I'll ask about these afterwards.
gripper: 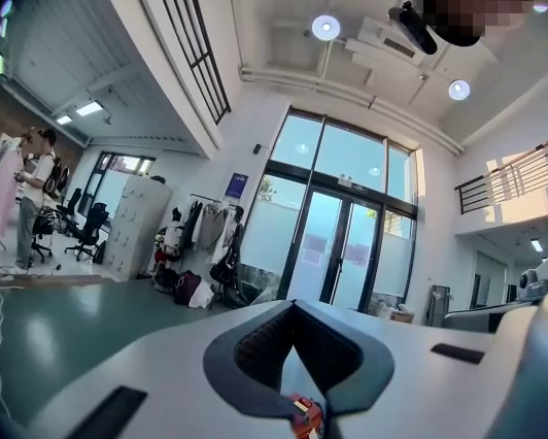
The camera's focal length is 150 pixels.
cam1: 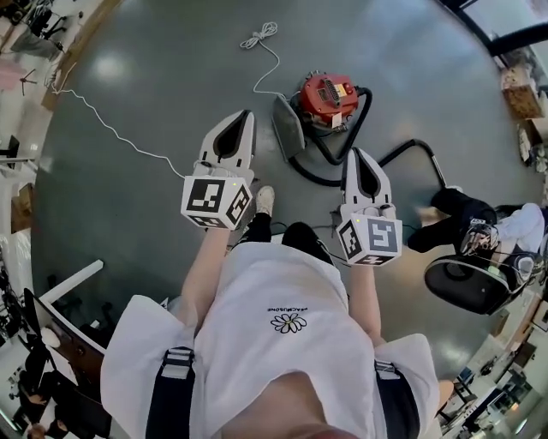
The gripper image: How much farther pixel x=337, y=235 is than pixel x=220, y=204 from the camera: 0.4 m.
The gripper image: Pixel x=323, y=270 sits 2.7 m from the camera.
